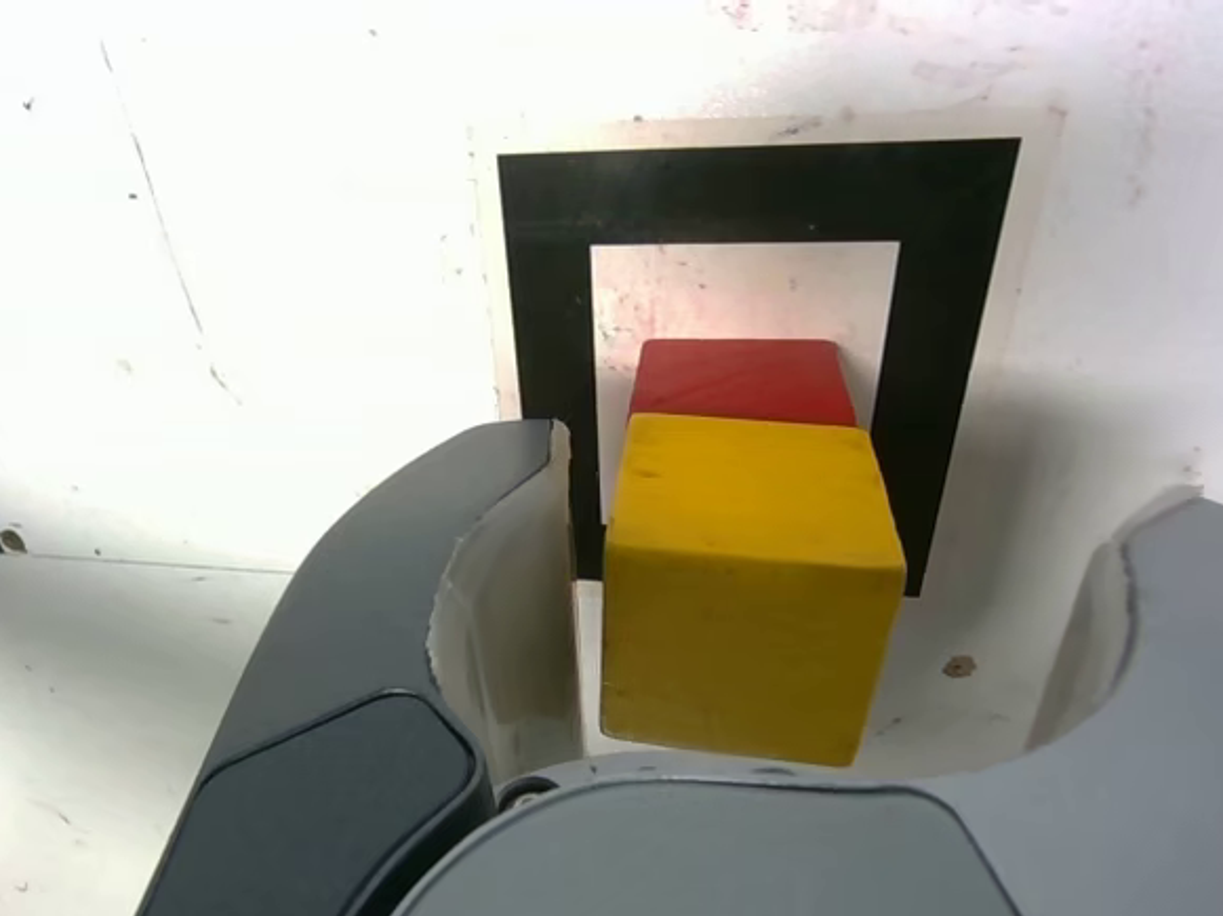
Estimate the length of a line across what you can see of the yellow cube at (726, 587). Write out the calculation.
Physical size ≈ 4.0 cm
Edges: (605, 577), (897, 601)
Apparent size = √((897 − 605)² + (601 − 577)²) = 293 px
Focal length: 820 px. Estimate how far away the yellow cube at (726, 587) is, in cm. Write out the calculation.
Distance from the camera = focal length × physical size / apparent size = 820 × 4.0 / 293 = 11.2 cm
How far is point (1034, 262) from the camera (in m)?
0.157
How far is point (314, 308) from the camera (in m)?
0.189
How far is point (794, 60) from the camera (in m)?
0.146
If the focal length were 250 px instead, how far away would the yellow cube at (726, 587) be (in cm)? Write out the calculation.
Distance from the camera = focal length × physical size / apparent size = 250 × 4.0 / 293 = 3.4 cm
